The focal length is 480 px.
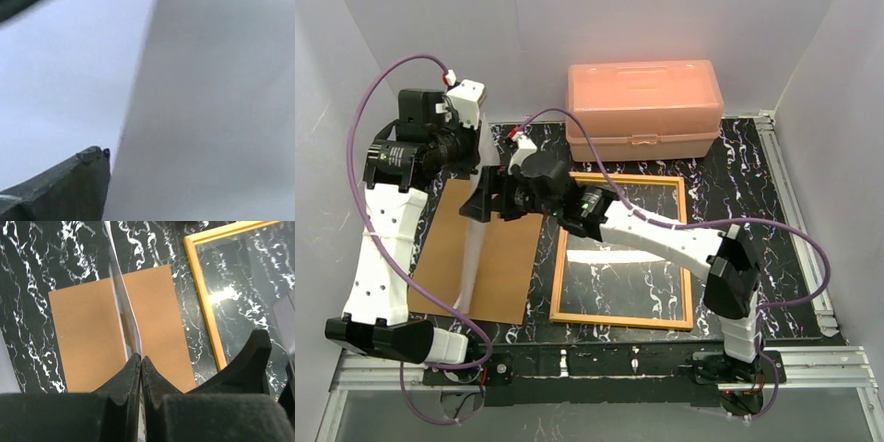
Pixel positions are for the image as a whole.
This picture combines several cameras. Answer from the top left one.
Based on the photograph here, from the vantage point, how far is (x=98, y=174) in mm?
143

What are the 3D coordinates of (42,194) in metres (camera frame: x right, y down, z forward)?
(-0.021, 0.018, 0.108)

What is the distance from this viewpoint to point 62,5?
19.63 inches

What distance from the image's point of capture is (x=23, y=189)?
0.113 metres

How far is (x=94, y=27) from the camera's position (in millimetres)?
525

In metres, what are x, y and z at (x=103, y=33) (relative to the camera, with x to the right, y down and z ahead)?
(-0.045, -0.083, 0.532)

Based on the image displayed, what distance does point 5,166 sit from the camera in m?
0.618

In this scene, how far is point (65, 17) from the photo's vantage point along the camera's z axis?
1.667 feet

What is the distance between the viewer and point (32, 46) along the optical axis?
521mm

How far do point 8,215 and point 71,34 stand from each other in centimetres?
44.2

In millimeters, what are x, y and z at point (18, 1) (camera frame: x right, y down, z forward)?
(-20, -17, 81)

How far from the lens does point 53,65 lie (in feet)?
1.780

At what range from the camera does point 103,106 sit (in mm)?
598
